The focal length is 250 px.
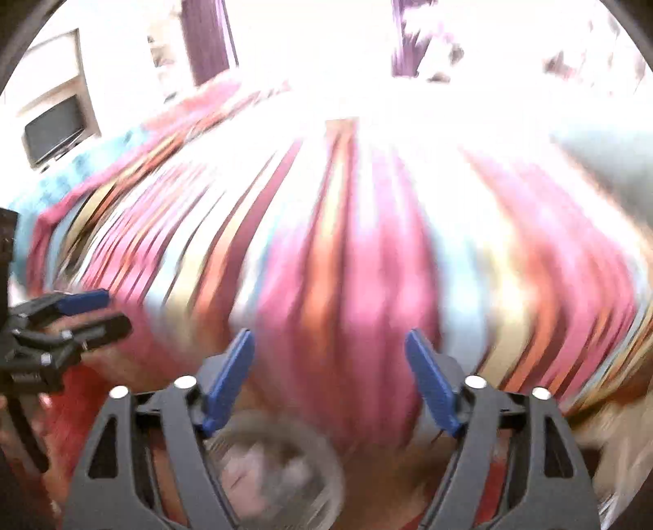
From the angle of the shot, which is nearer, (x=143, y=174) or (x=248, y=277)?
(x=248, y=277)

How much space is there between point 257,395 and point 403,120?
548 mm

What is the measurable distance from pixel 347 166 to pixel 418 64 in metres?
2.645

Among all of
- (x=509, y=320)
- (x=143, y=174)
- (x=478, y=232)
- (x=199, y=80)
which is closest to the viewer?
(x=509, y=320)

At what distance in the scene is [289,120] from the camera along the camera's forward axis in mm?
566

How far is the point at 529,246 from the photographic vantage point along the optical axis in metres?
0.171

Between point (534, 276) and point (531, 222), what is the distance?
0.239 ft

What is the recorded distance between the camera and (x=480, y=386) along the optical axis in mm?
70

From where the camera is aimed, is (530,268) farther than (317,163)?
No

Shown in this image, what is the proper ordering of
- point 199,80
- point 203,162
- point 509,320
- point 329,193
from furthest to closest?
point 199,80, point 203,162, point 329,193, point 509,320

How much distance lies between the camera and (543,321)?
0.139m

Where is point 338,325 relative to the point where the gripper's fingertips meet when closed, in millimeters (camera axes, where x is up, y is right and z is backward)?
(-4, 4, -49)

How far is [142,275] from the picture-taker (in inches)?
9.23

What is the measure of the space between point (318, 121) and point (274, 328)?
0.494 metres

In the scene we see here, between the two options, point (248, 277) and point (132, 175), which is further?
point (132, 175)

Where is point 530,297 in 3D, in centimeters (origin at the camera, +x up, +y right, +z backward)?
(-2.2, 15.1, -14.6)

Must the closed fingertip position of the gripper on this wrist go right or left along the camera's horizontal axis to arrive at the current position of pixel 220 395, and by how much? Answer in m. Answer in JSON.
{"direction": "left", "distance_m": 0.040}

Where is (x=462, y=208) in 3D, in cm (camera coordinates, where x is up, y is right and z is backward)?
(5.8, 12.6, -21.6)

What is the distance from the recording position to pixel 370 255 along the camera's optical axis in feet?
0.641

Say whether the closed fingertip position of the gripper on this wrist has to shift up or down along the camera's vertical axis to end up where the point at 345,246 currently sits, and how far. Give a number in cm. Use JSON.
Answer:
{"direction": "up", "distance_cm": 5.4}

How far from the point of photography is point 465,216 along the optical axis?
8.17 inches

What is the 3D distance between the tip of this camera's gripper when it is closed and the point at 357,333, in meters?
0.052

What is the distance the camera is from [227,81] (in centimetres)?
77.7

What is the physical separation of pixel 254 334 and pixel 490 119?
70.7cm

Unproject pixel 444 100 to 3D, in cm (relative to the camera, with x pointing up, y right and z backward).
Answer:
(55.2, 37.0, -63.4)

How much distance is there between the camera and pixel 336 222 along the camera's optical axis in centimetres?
22.3

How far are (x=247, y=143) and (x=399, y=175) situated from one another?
0.363 meters
